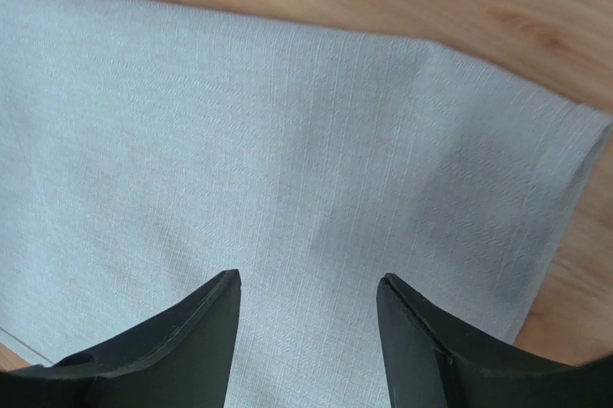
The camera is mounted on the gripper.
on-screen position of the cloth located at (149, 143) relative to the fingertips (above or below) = above
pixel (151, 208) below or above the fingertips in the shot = above
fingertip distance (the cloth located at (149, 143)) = 11.8 cm
